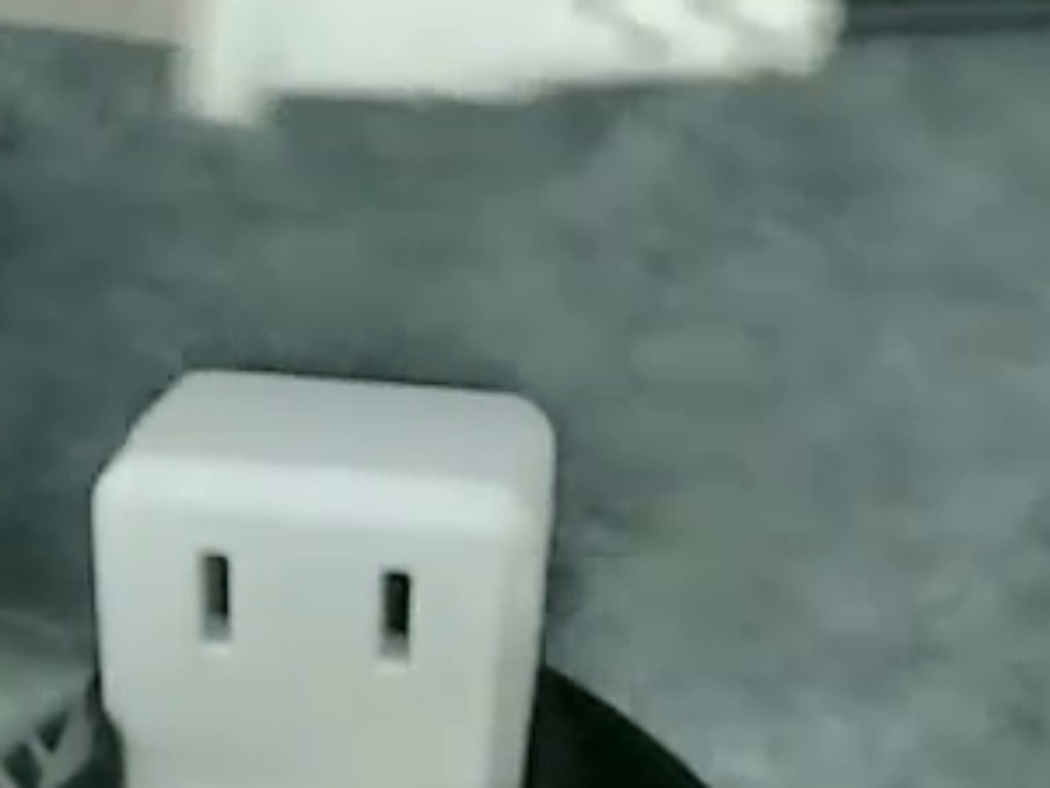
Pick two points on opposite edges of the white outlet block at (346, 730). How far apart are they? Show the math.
Physical span ≈ 3.0 cm
Opposite edges: (110, 712), (522, 744)
Span in pixels = √((522 - 110)² + (744 - 712)²) = 413 px
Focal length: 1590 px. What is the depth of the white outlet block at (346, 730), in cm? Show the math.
Distance = focal length · physical span / span in pixels = 1590 · 3.0 / 413 = 11.5 cm
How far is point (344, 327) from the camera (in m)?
0.128
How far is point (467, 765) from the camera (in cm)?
11.5
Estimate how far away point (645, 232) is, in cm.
12.1
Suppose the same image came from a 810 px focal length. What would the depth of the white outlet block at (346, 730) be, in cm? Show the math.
Distance = focal length · physical span / span in pixels = 810 · 3.0 / 413 = 5.9 cm
